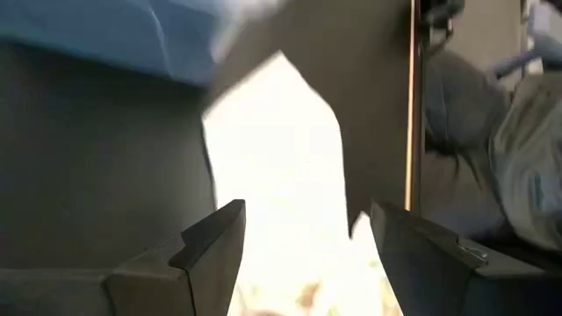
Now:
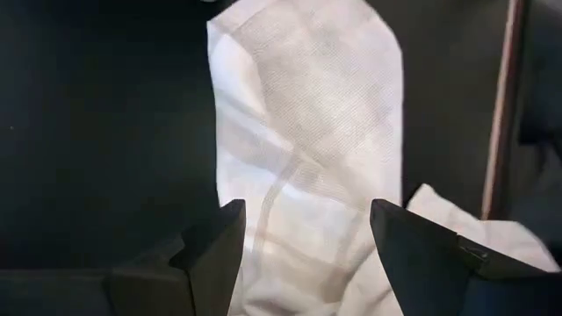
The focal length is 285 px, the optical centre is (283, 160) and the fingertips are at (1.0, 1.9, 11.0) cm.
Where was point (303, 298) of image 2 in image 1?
[283, 304]
